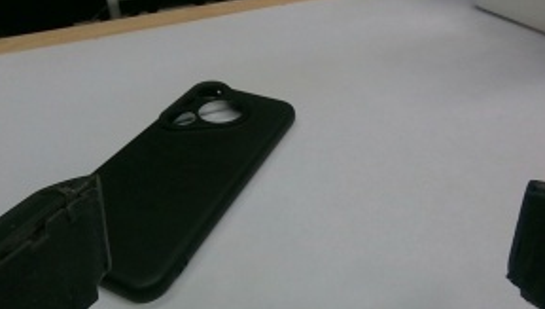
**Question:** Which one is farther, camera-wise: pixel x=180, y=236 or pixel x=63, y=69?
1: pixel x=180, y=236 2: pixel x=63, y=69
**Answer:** 2: pixel x=63, y=69

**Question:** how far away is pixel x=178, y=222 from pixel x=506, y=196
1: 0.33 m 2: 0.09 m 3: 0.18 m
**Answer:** 3: 0.18 m

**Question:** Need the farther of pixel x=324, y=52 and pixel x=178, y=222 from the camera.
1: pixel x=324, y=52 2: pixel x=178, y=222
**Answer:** 1: pixel x=324, y=52

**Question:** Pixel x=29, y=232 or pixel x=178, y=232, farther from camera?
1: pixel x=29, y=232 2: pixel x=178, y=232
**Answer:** 2: pixel x=178, y=232

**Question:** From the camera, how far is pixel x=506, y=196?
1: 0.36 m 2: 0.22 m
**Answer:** 2: 0.22 m

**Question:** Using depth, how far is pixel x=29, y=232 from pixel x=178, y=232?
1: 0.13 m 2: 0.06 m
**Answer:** 1: 0.13 m

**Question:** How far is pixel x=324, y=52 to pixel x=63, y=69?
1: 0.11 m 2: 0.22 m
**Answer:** 2: 0.22 m

